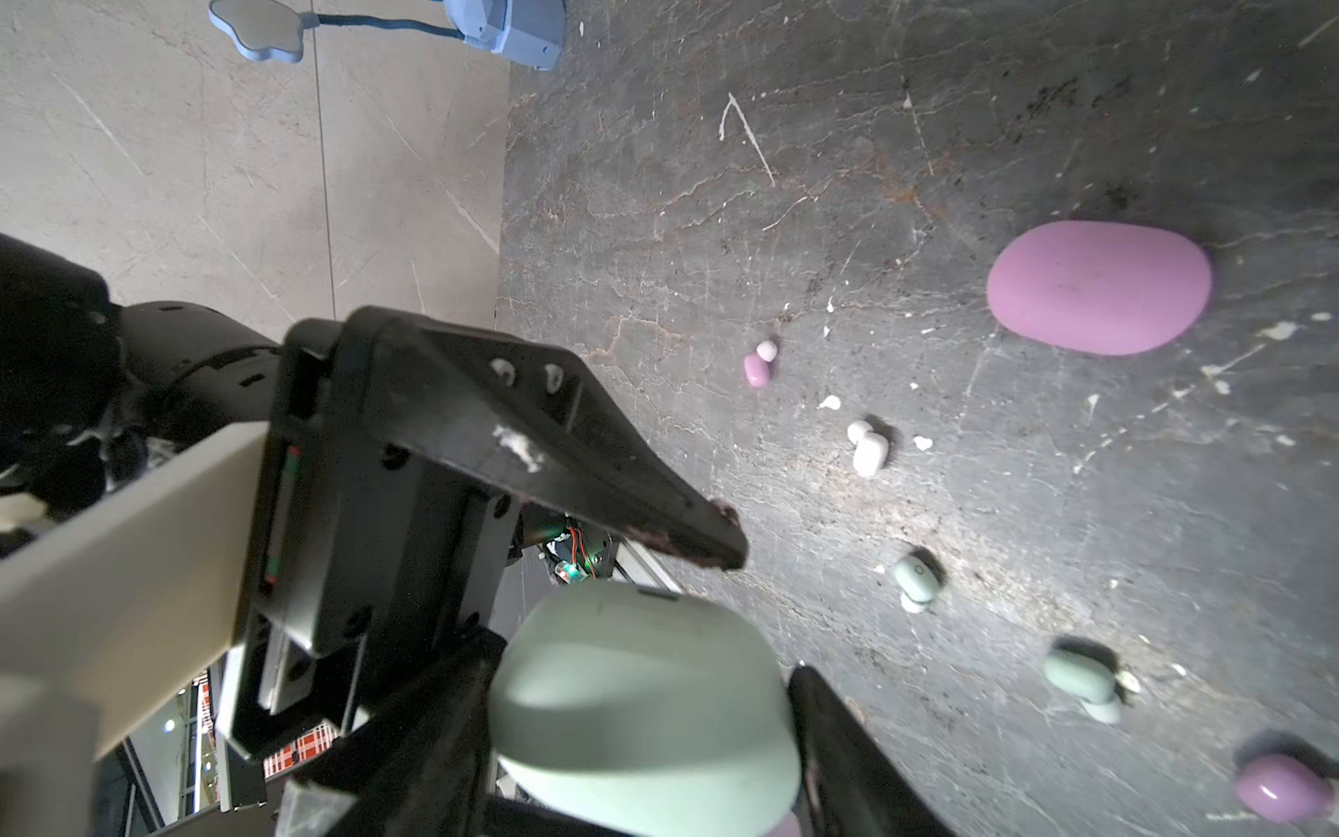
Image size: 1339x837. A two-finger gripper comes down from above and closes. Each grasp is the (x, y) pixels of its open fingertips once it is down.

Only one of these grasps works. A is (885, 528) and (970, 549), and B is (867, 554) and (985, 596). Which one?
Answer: B

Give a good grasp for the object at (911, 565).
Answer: [[881, 569], [964, 601]]

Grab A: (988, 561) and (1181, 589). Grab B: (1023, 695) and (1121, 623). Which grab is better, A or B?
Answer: B

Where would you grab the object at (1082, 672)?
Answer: [[996, 655], [1189, 705]]

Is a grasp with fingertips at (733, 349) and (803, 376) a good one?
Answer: Yes

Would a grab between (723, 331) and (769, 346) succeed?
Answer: No

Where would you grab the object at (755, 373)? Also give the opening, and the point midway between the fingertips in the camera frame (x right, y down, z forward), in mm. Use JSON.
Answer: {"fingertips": [[744, 354], [789, 371]], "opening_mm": 37, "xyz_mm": [79, -34, 300]}

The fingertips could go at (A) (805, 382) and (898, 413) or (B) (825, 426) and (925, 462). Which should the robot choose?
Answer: B

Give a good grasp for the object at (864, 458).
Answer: [[842, 452], [911, 436]]

